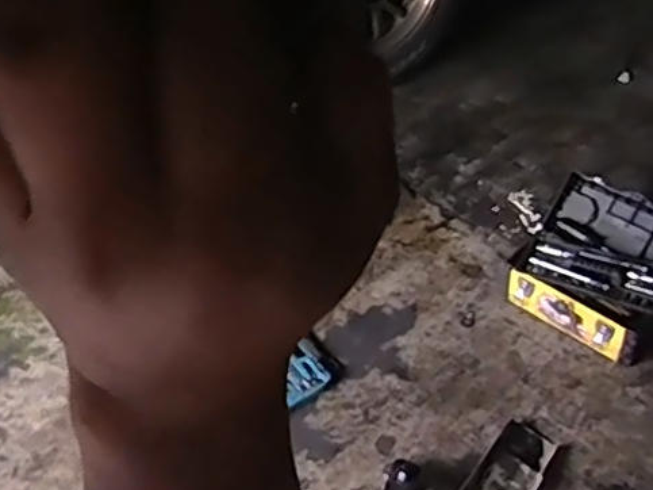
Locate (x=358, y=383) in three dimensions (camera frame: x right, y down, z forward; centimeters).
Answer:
(7.4, 31.5, 175.5)

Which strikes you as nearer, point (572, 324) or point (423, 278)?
point (572, 324)

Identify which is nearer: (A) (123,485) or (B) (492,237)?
(A) (123,485)

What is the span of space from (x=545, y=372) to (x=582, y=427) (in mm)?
159

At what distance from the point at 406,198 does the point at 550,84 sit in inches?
28.80

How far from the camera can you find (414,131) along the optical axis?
2369 millimetres

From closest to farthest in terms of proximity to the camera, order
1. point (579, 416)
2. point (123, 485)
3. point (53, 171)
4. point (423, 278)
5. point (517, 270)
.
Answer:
point (53, 171)
point (123, 485)
point (579, 416)
point (517, 270)
point (423, 278)

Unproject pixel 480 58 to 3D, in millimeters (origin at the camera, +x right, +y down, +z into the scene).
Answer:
(512, -618, 2533)

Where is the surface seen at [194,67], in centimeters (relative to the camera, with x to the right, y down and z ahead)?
(-2.5, -3.4, 14.7)

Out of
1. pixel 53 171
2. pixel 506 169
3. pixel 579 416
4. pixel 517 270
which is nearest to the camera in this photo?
pixel 53 171

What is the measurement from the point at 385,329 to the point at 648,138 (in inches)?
40.49

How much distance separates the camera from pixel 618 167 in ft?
7.200

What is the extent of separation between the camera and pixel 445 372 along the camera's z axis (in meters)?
1.767

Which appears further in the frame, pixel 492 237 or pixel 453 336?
pixel 492 237

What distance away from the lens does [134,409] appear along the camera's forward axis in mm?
207

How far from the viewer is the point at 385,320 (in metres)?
1.885

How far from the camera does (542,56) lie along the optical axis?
2.525 meters

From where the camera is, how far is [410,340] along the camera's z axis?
1831 millimetres

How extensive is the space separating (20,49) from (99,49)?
0.042 feet

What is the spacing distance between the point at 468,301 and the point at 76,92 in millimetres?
1823

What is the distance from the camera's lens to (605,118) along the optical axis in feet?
8.128

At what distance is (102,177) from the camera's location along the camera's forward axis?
0.481 ft

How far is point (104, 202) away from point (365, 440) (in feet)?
5.170
